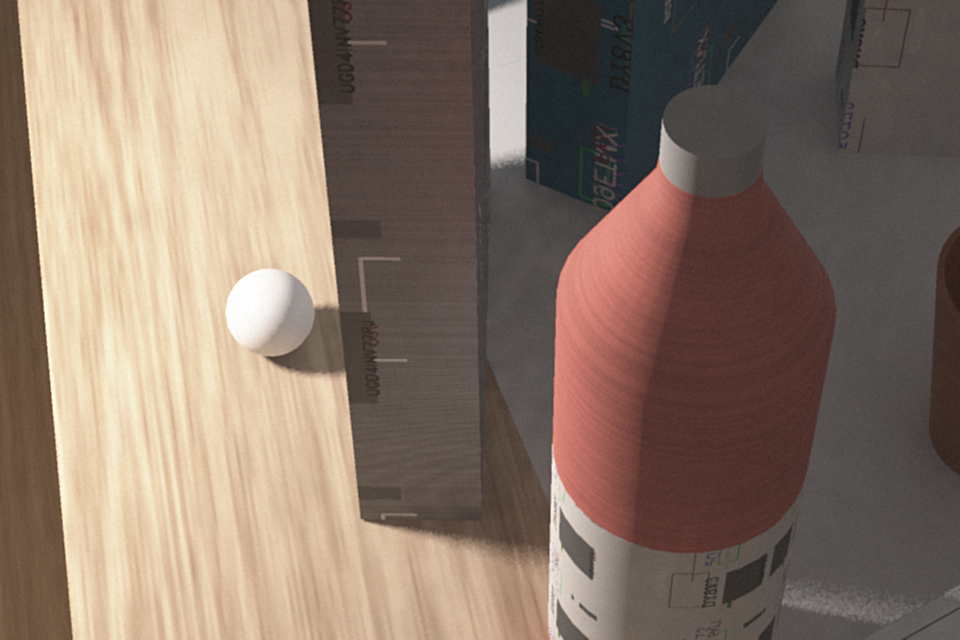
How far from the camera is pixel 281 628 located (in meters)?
0.83

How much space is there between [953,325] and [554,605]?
200 millimetres

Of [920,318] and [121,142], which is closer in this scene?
[920,318]

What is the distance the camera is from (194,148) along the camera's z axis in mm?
1007

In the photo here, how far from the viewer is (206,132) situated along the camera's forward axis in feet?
3.33

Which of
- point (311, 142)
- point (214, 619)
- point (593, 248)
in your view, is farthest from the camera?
point (311, 142)

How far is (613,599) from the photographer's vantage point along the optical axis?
696 mm

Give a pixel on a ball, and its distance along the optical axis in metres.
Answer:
(270, 312), 0.890 metres

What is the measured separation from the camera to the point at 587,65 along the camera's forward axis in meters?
0.91

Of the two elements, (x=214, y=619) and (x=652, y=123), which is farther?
(x=652, y=123)

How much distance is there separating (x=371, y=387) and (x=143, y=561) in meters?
0.14

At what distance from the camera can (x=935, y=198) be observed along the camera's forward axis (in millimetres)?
978

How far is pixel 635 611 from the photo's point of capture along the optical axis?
695 millimetres

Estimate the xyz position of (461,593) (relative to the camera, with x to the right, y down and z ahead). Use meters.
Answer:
(-0.008, 0.114, 0.836)

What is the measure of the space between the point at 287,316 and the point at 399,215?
19.3cm

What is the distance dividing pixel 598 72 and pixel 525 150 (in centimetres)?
7.8

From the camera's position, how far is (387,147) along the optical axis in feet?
2.25

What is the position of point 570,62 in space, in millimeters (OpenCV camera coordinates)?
(41, -118, 914)
